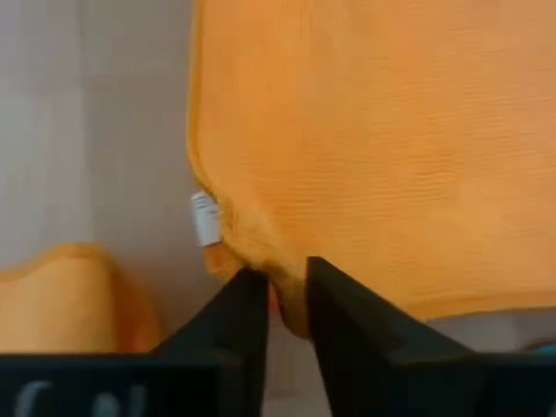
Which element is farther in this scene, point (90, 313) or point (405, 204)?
point (405, 204)

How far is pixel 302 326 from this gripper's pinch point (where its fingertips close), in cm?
1.7

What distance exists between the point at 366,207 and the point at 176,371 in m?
0.108

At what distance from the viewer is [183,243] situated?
0.138m

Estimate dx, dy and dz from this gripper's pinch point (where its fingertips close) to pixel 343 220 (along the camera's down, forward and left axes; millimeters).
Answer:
(-14, 23, -18)

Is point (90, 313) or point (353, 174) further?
point (353, 174)

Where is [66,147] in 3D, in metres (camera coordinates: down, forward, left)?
(-0.024, 0.146, 0.085)

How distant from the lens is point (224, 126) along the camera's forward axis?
5.45 inches

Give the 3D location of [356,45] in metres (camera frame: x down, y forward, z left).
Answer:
(-0.063, 0.147, -0.030)

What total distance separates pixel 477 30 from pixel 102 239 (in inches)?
6.48

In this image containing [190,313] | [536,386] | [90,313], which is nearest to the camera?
[536,386]

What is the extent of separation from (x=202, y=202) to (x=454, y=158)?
0.092m

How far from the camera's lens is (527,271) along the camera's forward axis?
13.0 centimetres

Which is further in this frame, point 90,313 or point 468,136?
point 468,136

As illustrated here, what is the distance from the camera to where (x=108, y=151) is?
14.5 cm

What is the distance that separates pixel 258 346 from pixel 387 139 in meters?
0.099

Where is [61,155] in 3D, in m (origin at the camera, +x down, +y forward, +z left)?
(-0.021, 0.145, 0.086)

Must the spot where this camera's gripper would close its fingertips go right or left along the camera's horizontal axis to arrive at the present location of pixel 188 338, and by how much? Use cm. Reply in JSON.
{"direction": "left", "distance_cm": 1.9}

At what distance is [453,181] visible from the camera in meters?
0.137

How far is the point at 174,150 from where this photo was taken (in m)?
0.145

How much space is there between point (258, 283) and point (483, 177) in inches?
3.83

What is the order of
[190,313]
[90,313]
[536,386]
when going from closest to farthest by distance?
[536,386], [90,313], [190,313]

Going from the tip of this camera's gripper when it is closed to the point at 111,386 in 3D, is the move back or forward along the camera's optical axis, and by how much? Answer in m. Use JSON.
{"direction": "back", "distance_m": 0.075}

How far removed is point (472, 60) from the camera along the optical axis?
147 millimetres

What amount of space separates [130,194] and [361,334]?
107mm

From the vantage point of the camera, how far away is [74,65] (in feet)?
0.499

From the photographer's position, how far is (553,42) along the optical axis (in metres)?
0.147
